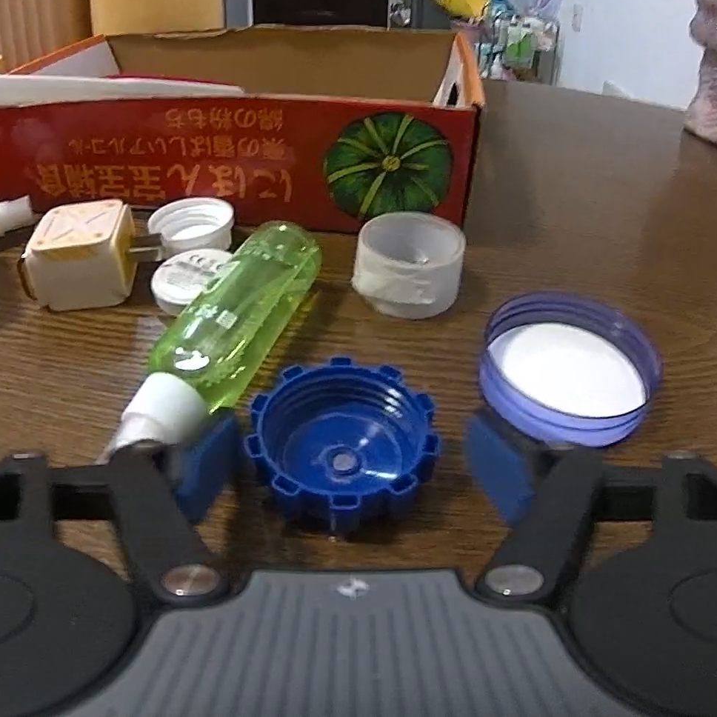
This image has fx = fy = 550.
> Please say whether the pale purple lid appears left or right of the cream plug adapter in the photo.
Right
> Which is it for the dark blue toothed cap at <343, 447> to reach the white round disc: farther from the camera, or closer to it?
Farther
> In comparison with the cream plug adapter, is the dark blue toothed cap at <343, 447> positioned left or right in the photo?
Right
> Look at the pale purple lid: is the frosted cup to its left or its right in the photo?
Left
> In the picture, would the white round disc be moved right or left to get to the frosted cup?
Right
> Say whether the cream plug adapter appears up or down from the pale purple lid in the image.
Up
